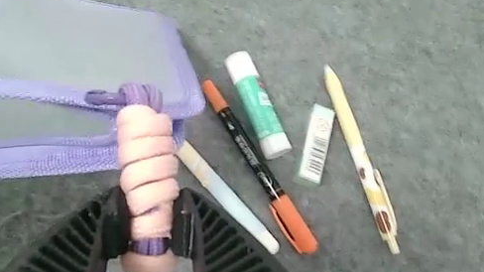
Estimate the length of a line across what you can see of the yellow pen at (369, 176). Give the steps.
Physical size ≈ 14.5 cm
Opposite edges: (329, 66), (398, 253)
Size in the image = √((398 − 329)² + (253 − 66)²) = 199 px
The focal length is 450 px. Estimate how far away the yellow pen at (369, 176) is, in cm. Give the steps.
Depth = focal length × physical size / size in the image = 450 × 14.5 / 199 = 32.8 cm
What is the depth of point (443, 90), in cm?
36.7
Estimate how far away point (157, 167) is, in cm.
13.0
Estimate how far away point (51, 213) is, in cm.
29.2
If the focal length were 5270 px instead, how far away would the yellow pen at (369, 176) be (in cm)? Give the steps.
Depth = focal length × physical size / size in the image = 5270 × 14.5 / 199 = 384.0 cm
